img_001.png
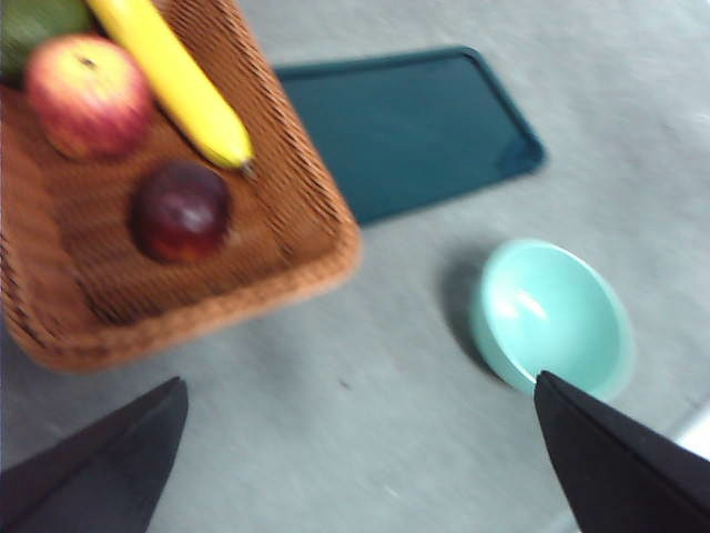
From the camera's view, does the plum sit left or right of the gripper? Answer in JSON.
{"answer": "left"}
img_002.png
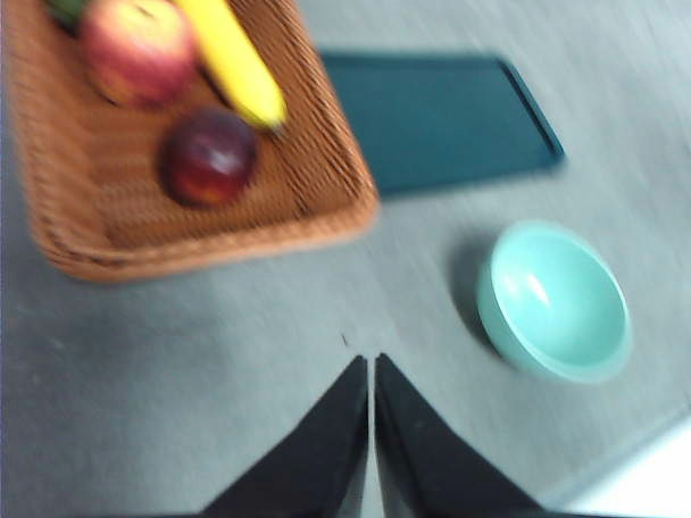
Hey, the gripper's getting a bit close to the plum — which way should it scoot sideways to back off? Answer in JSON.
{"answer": "right"}
